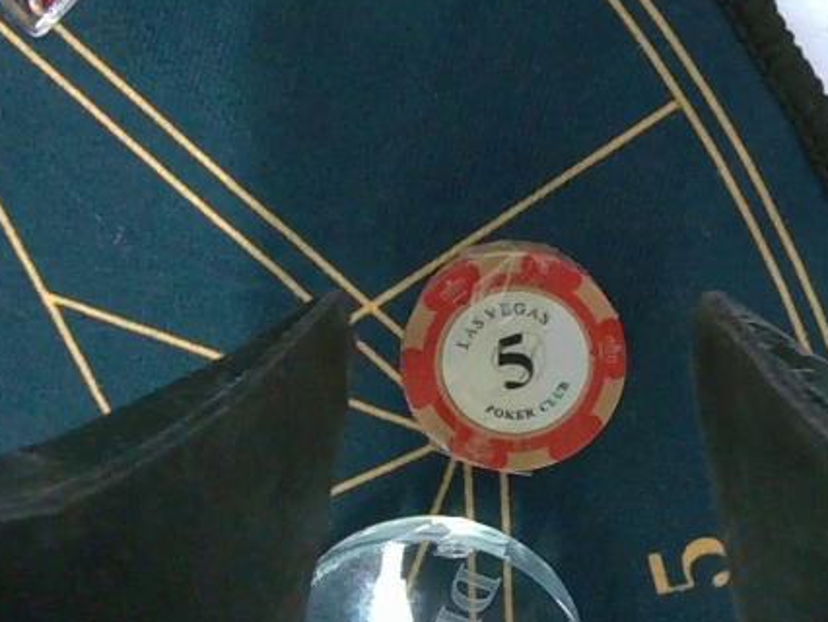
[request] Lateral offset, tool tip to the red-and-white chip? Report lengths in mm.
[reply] Left: 1 millimeter
